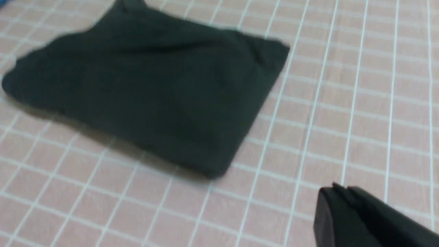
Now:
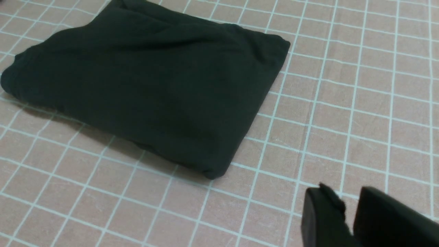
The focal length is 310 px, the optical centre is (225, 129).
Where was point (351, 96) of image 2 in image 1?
[351, 99]
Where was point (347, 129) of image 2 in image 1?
[347, 130]
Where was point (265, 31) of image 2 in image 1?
[265, 37]
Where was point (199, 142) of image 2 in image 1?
[200, 142]
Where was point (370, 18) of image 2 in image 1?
[370, 22]
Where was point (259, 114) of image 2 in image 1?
[259, 116]
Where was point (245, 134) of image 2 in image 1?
[245, 136]
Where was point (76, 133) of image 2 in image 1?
[77, 134]
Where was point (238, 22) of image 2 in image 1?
[239, 26]
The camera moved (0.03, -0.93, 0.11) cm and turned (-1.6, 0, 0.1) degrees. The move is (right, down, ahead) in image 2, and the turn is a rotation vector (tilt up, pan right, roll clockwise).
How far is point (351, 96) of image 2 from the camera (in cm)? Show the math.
In image 1: (351, 99)
Lens distortion: small
With the camera's turn undone = (351, 99) rotated by (1.6, 0, -0.1) degrees = (351, 90)
Disparity in y = 90 - 96 = -6 px, too small to triangulate
Estimated depth ≈ 39.6 cm
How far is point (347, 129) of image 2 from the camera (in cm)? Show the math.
In image 1: (347, 130)
Lens distortion: small
With the camera's turn undone = (347, 130) rotated by (1.6, 0, -0.1) degrees = (347, 121)
Disparity in y = 121 - 129 = -8 px, too small to triangulate
Estimated depth ≈ 37.3 cm
